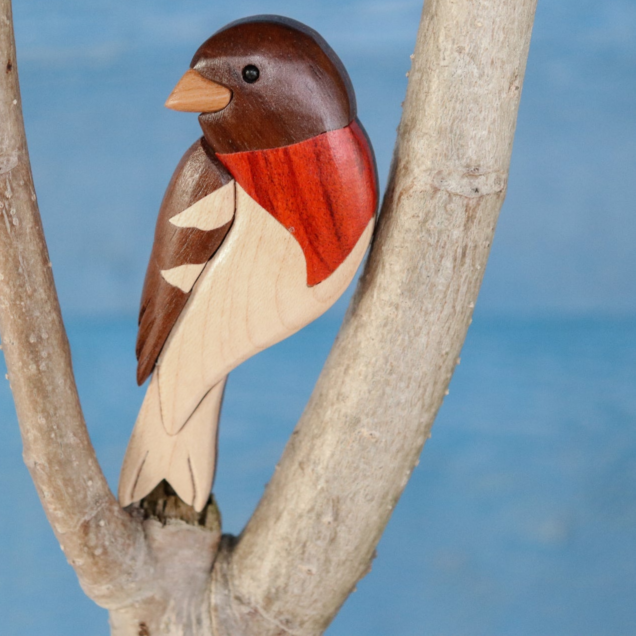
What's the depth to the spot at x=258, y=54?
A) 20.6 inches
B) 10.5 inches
B
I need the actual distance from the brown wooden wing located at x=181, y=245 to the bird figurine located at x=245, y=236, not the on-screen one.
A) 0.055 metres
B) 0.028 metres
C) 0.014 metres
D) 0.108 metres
C
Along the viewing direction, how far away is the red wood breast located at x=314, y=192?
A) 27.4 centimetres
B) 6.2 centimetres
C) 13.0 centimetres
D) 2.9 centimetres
A
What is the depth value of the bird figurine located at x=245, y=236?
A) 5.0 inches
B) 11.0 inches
B
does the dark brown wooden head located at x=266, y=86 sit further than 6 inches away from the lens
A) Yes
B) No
A
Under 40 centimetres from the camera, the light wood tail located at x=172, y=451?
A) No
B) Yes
B
